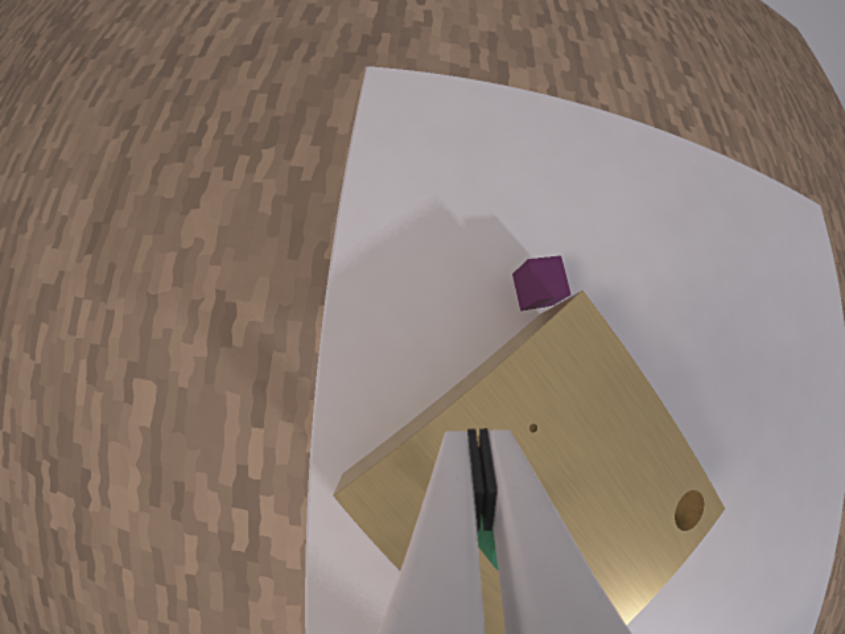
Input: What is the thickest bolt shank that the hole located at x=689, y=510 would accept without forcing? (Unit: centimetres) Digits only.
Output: 2.9
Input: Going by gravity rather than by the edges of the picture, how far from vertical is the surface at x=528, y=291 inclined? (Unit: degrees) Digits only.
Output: 1
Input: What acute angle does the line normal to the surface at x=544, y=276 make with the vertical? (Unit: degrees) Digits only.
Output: 0
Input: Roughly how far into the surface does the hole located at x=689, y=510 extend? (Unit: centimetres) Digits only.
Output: 1.5
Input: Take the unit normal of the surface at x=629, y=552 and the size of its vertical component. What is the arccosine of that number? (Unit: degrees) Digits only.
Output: 0
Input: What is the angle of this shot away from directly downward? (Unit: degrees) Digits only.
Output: 14
